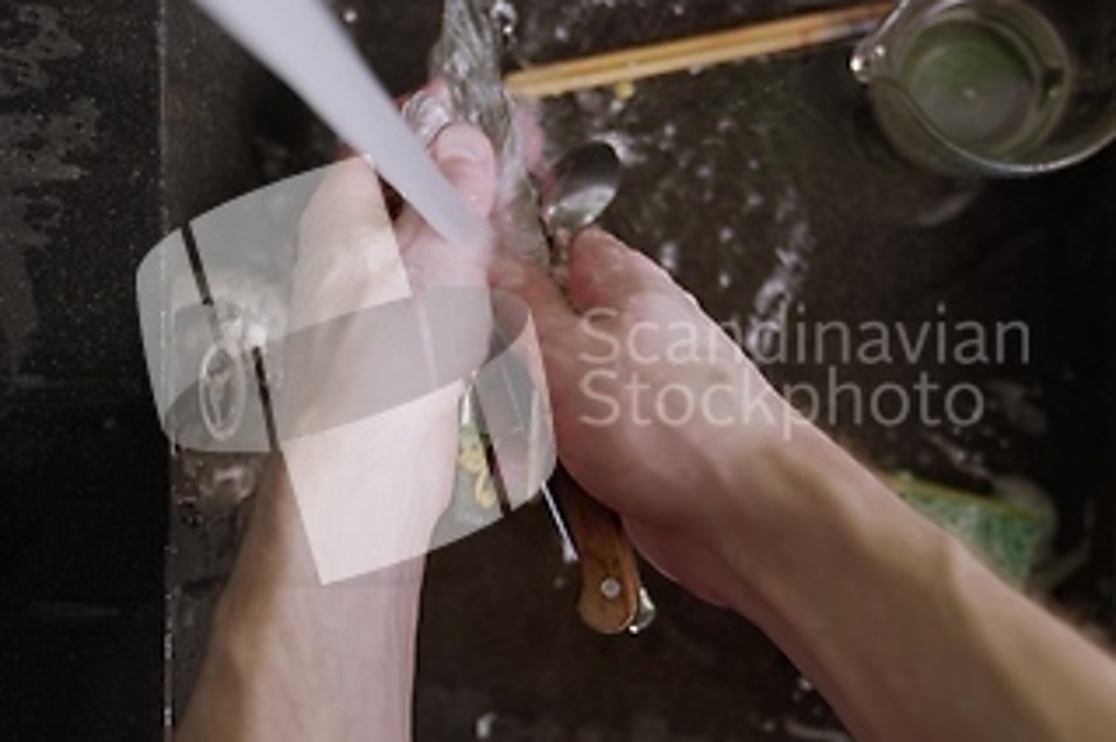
1. I'd like the distance from the camera to the green sponge. In metres, please. Digits only.
0.828
2. In this picture, how far from the camera is the clear glass cup, in metres? Digits only.
0.836
3. How far back from the lens is the wooden chopstick at column 697, row 50, in metres? Digits only.
0.833
